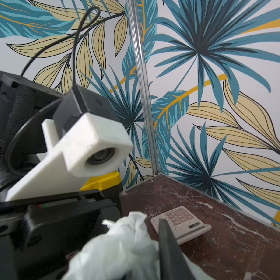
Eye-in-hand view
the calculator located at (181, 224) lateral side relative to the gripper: Right
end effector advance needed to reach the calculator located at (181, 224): 22.3 cm
